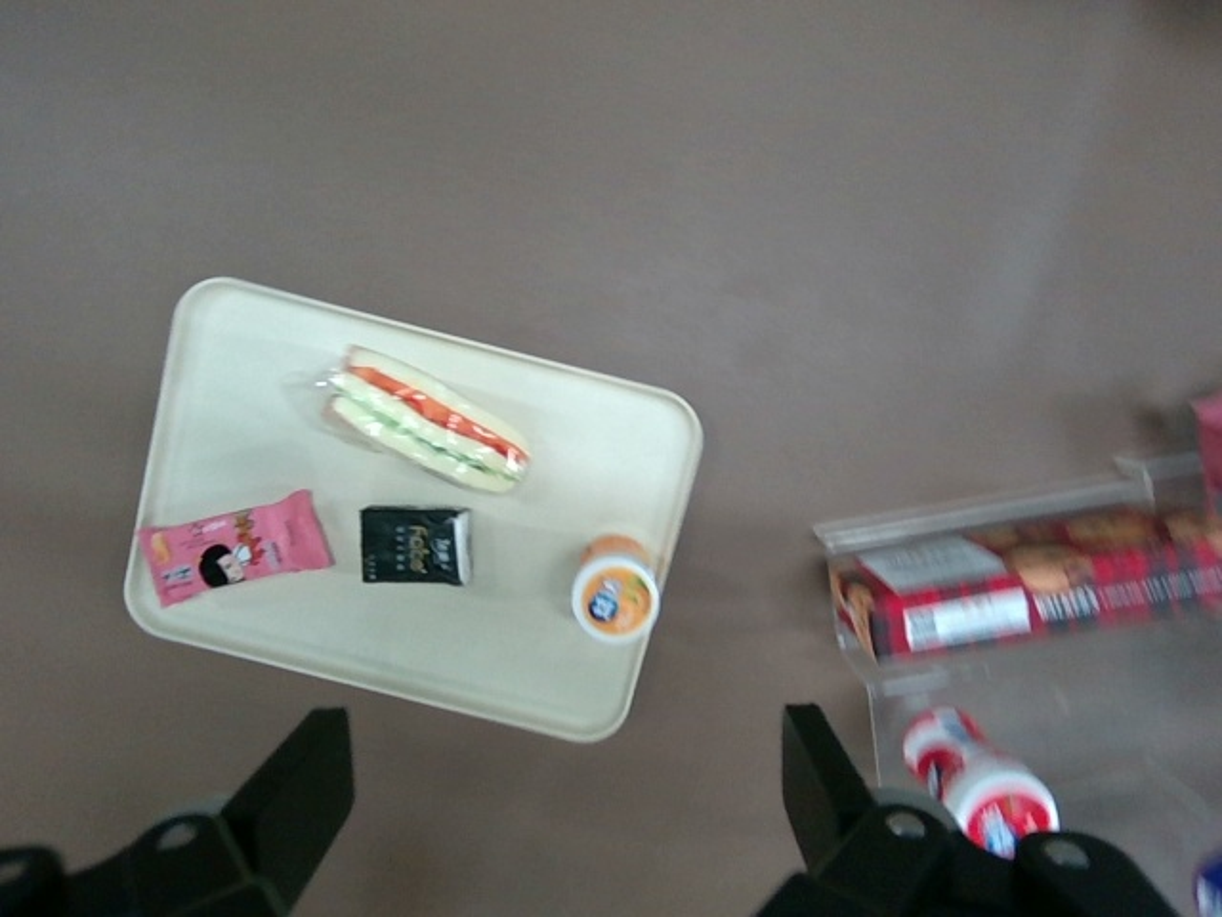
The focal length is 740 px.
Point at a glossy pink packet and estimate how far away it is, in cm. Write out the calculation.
Pixel: (256, 543)
Opposite edges: (149, 568), (320, 526)
Span in pixels = √((320 − 149)² + (568 − 526)²) = 176 px
Physical span ≈ 11.7 cm
Distance = focal length × physical span ÷ span in pixels = 740 × 11.7 ÷ 176 = 49.2 cm
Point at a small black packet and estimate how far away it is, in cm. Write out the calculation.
Pixel: (409, 543)
Opposite edges: (362, 543), (469, 547)
Span in pixels = √((469 − 362)² + (547 − 543)²) = 107 px
Physical span ≈ 7.4 cm
Distance = focal length × physical span ÷ span in pixels = 740 × 7.4 ÷ 107 = 51.2 cm
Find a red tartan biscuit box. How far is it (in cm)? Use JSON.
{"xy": [1110, 568], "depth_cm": 42.6}
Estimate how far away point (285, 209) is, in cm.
51.6
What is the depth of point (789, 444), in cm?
53.3
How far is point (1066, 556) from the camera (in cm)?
43.9
